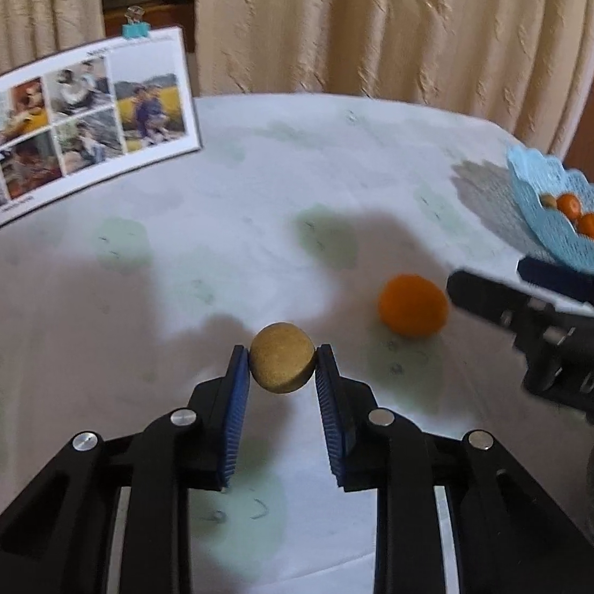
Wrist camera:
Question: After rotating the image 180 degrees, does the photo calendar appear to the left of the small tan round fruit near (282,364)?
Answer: No.

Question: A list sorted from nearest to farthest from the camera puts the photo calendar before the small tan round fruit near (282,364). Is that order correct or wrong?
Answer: Wrong.

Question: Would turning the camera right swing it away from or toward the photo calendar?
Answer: Away from.

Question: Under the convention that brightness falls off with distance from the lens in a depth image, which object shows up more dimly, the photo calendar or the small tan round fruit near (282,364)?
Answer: The photo calendar.

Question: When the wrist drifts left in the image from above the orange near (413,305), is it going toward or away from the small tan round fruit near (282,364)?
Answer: Toward.

